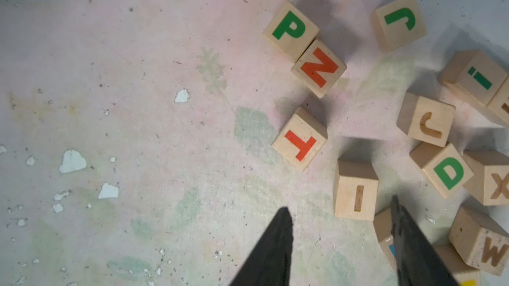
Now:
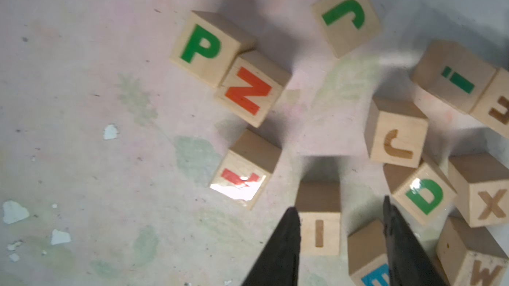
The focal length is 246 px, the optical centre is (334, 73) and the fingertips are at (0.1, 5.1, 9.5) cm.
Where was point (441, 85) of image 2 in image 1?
[467, 81]
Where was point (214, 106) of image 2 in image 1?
[276, 84]
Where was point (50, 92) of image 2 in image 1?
[139, 55]
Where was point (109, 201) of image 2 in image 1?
[164, 160]
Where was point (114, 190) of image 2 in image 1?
[172, 150]
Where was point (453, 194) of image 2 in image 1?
[471, 173]
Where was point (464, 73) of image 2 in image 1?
[484, 73]
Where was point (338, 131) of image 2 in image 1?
[375, 118]
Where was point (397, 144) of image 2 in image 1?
[430, 124]
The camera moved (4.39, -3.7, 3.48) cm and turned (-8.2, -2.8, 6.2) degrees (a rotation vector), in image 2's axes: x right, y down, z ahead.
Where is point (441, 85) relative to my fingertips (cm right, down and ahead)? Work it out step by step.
Same point in image 1: (467, 81)
Lens distortion: small
Without the rotation = (467, 81) rotated by (8.2, 2.8, -6.2) degrees = (483, 30)
Shift in y = 30 - 85 = -55 px
Pixels from centre = 30 - 73 = -43 px
Depth = (focal length * move down - pixels from centre * move ahead) / shift = (246 * (-3.7) - (-43) * 3.48) / (-55) = (-910.2 - (-149.64)) / (-55) = -760.56 / (-55) = 13.8 cm
Right of the camera = (x - centre x) * depth / focal length = (441 - 334) * 13.8 / 246 = 6.0 cm
Down from the camera = (y - centre y) * depth / focal length = (85 - 73) * 13.8 / 246 = 0.7 cm
Offset = (right, down, depth) - fingertips = (6.0, 0.7, 13.8) - (0.1, 5.1, 9.5) = (5.9, -4.4, 4.3) cm
Between the fingers? no
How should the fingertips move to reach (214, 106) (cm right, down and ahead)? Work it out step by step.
Same point in image 1: (276, 84)
Lens distortion: small
Without the rotation = (276, 84) rotated by (8.2, 2.8, -6.2) degrees = (288, 54)
Shift in x = 288 - 214 = 74 px
Pixels from centre = 288 - 334 = -46 px
Depth = (focal length * move right - pixels from centre * move ahead) / shift = (246 * 4.39 - (-46) * 3.48) / 74 = (1079.94 - (-160.08)) / 74 = 1240.02 / 74 = 16.8 cm
Right of the camera: about -8.2 cm
Down from the camera: about 2.1 cm
Offset = (right, down, depth) - fingertips = (-8.2, 2.1, 16.8) - (0.1, 5.1, 9.5) = (-8.3, -3.0, 7.3) cm
Between the fingers? no
